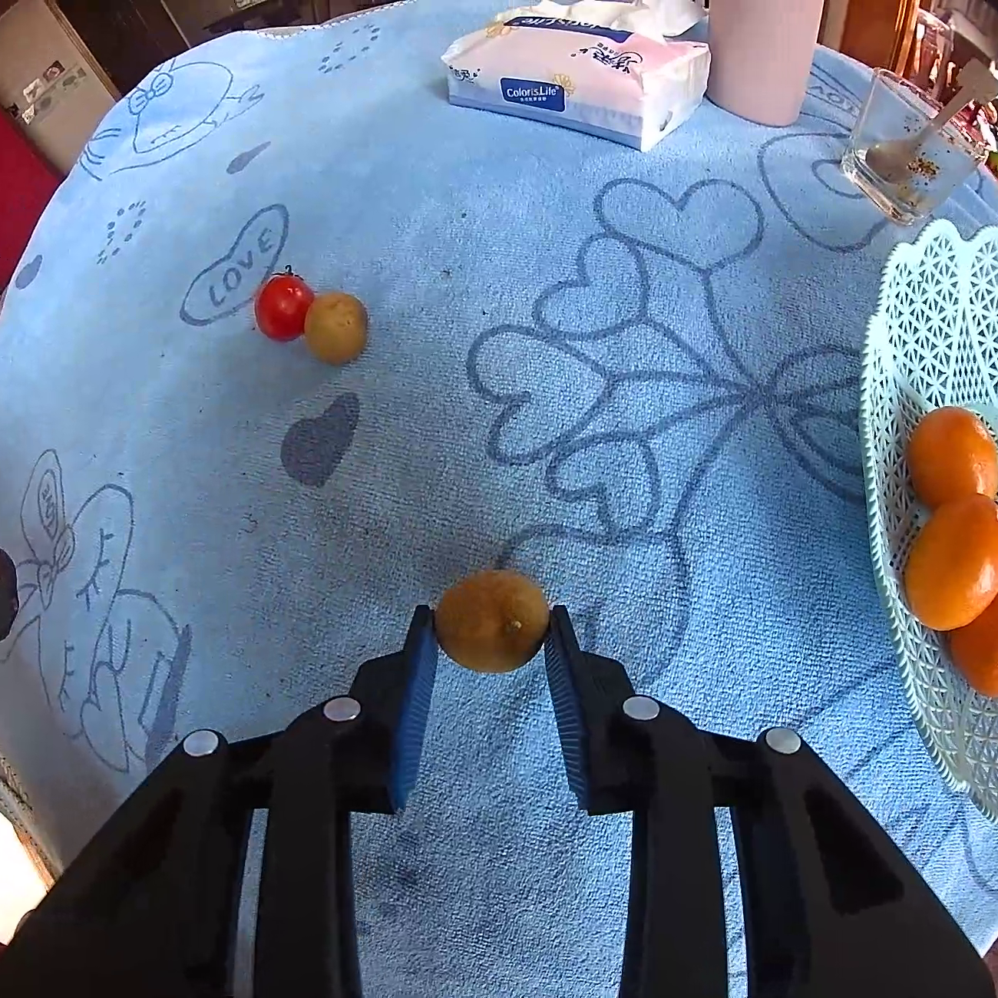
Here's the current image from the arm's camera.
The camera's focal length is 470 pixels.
If the tan fruit located at (490, 618) were turned to face the cherry tomato located at (281, 306), would it be facing to the right or left in the photo?
left
If you cut the photo vertically between the cherry tomato located at (281, 306) and the tan fruit located at (490, 618), would the tan fruit located at (490, 618) be on the left-hand piece?
no
If the cherry tomato located at (281, 306) were picked up and set down right beside the tan fruit located at (490, 618), would it have moved mostly toward the camera or away from the camera?
toward the camera
